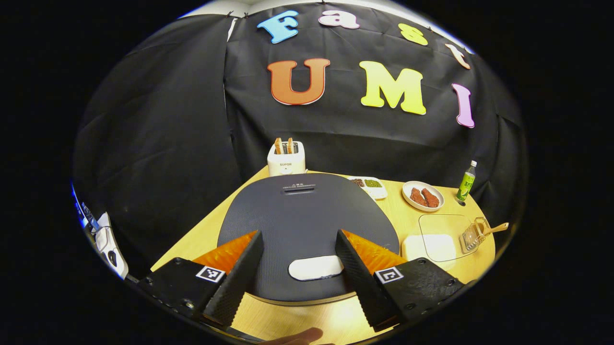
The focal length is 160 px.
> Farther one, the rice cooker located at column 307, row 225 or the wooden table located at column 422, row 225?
The wooden table, I'd say.
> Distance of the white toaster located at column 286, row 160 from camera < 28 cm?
nope
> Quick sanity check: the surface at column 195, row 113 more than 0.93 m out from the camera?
nope
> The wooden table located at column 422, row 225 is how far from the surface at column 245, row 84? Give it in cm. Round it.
102 cm or so.
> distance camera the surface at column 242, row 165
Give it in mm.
The camera is 868 mm from the surface at column 242, row 165.
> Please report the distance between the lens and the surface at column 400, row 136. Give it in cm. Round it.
It's 61 cm away.
